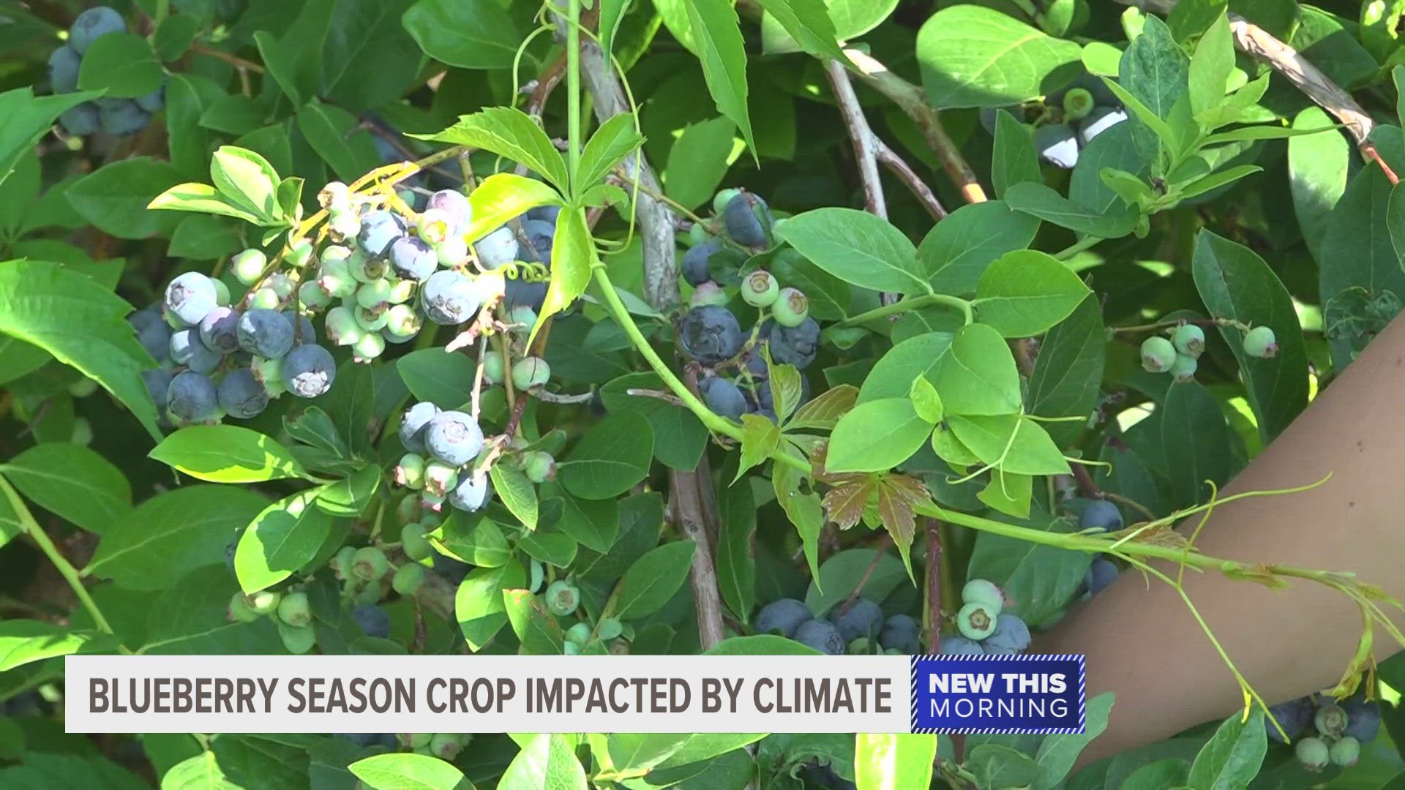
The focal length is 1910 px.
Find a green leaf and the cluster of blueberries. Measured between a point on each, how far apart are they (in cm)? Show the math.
Green leaf: pixel (1256, 306), depth ~ 49.3 cm
Cluster of blueberries: pixel (720, 321), depth ~ 45.7 cm
Offset across the image ~ 13.9 cm
Depth offset = 49.3 - 45.7 = 3.6 cm
Straight-line distance = sqrt(offset across the image**2 + depth offset**2) = sqrt(13.9**2 + 3.6**2) = 14.4 cm
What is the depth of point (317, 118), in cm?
54.7
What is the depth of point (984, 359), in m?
0.413
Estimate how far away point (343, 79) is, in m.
0.559
